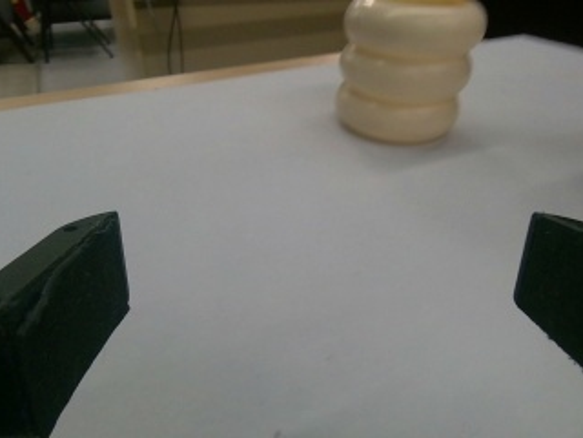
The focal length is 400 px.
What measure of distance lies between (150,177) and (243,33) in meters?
1.436

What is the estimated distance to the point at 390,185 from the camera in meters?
0.276

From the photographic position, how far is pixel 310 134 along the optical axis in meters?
0.336

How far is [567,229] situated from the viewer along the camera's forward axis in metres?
0.082

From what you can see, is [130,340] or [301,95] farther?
[301,95]

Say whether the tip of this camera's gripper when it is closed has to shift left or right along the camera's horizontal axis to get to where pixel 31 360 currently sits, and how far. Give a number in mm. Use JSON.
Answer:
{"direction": "left", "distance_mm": 45}

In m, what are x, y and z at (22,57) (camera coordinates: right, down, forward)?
(-1.991, -1.195, 2.841)

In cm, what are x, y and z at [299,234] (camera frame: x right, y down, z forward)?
(0.5, 0.9, 23.0)

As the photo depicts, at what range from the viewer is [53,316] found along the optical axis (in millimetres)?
63

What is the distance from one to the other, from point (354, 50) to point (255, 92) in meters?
0.136

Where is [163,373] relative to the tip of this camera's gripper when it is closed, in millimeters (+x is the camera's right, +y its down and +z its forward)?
(-58, 60, 44)

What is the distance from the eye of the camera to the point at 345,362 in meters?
0.164

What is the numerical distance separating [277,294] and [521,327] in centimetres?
11.3

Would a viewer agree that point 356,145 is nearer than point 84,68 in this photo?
Yes

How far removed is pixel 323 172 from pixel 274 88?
179 millimetres

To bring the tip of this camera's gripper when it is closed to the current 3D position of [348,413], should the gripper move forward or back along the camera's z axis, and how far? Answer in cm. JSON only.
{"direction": "forward", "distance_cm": 3.5}

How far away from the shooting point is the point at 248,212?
0.801 feet

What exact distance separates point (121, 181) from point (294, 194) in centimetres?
11.9

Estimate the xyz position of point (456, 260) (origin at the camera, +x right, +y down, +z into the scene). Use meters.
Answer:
(0.090, 0.022, 0.218)

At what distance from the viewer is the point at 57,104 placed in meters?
0.371

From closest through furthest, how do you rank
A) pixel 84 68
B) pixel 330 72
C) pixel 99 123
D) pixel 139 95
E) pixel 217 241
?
1. pixel 217 241
2. pixel 99 123
3. pixel 139 95
4. pixel 330 72
5. pixel 84 68

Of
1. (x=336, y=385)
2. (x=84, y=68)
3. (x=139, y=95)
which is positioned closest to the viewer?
(x=336, y=385)

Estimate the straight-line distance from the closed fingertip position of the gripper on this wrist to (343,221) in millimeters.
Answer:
132

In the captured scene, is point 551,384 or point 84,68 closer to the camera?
point 551,384

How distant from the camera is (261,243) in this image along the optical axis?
8.72 inches

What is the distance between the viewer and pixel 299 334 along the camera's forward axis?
0.174 m

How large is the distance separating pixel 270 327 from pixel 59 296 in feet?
0.395
